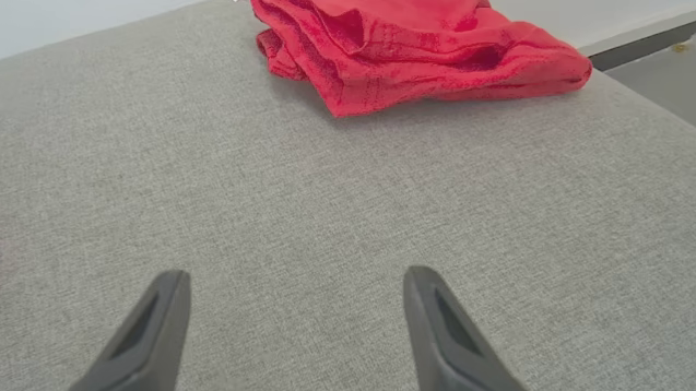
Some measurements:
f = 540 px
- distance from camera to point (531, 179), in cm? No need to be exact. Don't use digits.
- twenty-five centimetres
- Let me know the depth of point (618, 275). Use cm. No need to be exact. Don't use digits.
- twenty-one centimetres
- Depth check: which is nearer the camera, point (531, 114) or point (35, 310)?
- point (35, 310)
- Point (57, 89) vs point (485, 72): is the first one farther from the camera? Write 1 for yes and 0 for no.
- 1
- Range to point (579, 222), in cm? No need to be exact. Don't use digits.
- twenty-four centimetres
